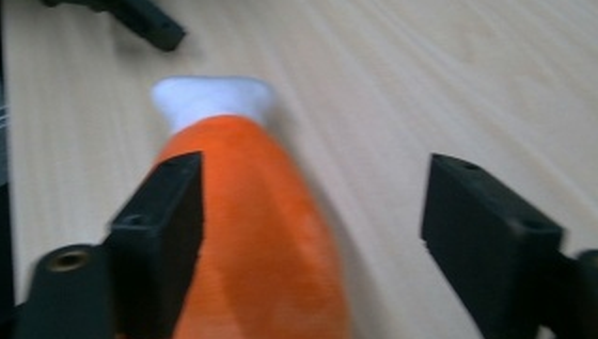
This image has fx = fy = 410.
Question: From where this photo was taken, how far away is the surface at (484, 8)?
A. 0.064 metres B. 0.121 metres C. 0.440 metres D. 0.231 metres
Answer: D

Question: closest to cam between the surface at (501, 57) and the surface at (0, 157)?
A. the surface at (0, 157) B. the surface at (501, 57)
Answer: B

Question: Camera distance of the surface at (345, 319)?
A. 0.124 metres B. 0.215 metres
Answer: A

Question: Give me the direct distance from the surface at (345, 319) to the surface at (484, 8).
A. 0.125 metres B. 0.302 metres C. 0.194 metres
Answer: C

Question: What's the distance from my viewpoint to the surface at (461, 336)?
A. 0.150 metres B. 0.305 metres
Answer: A

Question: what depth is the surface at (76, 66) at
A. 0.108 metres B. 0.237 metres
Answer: B

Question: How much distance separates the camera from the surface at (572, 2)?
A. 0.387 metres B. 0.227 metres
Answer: B

